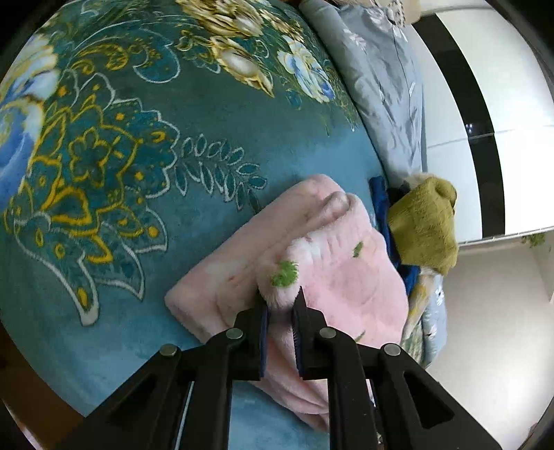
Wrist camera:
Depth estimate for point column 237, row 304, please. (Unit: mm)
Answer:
About 124mm.
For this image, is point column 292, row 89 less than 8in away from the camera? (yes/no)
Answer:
No
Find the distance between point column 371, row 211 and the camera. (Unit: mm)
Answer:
That's 439mm.
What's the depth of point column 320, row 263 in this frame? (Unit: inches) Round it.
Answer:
Somewhere near 6in.
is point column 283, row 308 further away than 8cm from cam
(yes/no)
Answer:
Yes
